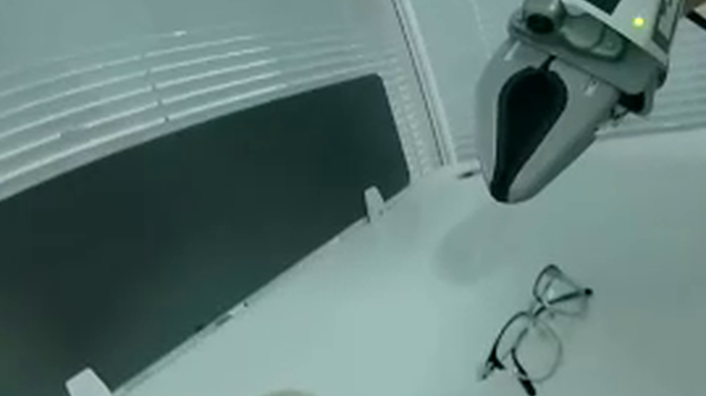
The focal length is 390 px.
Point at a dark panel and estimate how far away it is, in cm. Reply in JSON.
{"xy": [156, 237], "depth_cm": 45.9}
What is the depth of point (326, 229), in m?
0.66
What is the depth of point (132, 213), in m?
0.44
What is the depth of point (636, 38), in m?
0.17
